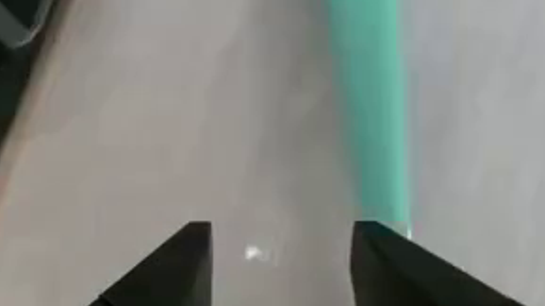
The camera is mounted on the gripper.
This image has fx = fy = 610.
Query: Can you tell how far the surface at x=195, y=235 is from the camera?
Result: 3.9in
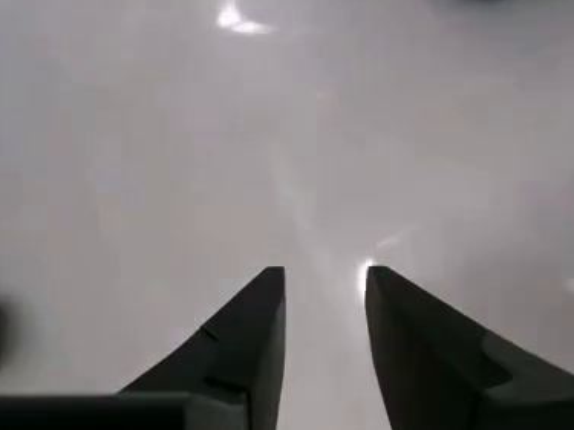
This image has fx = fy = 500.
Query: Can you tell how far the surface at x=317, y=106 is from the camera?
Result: 10.0in
